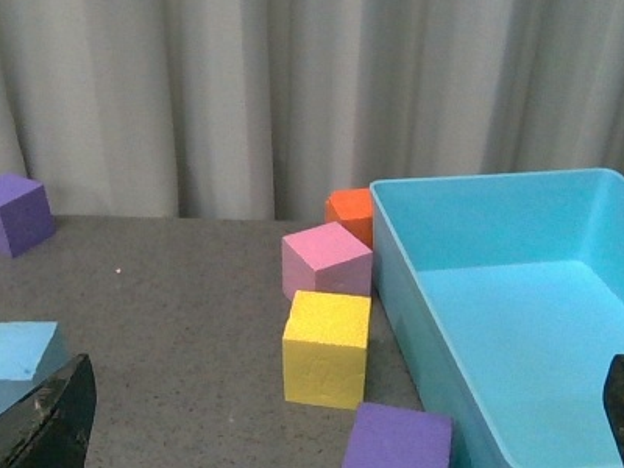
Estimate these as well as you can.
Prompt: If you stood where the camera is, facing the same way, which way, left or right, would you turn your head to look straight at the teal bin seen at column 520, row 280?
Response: right

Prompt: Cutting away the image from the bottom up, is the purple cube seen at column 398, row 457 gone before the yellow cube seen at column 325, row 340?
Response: yes

